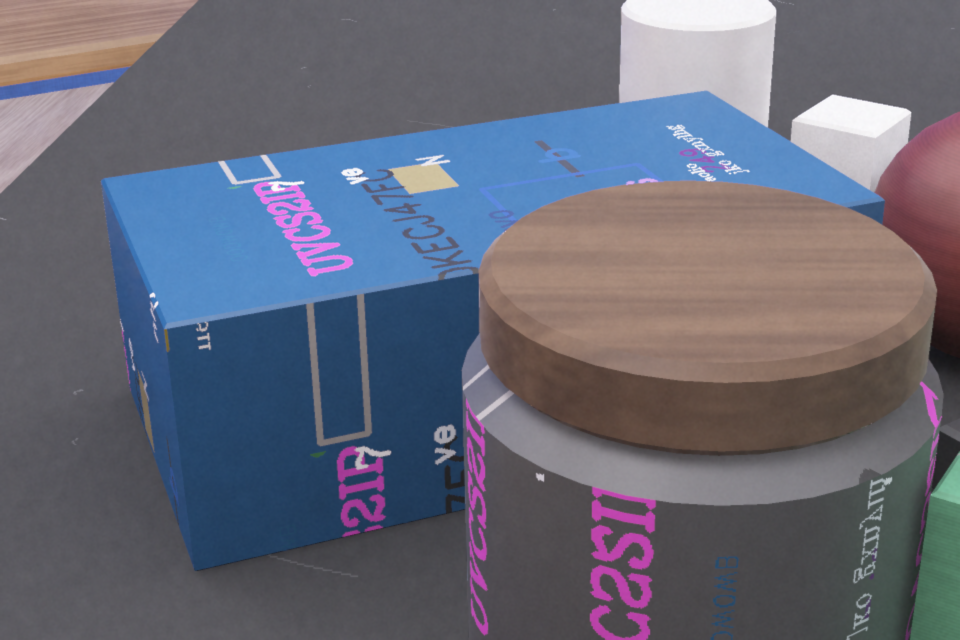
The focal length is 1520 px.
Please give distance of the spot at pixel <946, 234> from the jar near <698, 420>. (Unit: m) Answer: approx. 0.183 meters
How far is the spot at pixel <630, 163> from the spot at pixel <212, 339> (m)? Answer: approx. 0.121 meters
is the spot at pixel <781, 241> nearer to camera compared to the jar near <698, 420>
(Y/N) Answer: N
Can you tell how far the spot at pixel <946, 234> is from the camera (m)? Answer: approx. 0.369 meters
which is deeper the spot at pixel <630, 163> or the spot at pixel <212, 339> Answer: the spot at pixel <630, 163>
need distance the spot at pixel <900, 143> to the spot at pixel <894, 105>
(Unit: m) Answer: approx. 0.095 meters
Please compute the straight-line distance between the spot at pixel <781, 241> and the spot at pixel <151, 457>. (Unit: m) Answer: approx. 0.184 meters
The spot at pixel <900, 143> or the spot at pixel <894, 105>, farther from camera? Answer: the spot at pixel <894, 105>
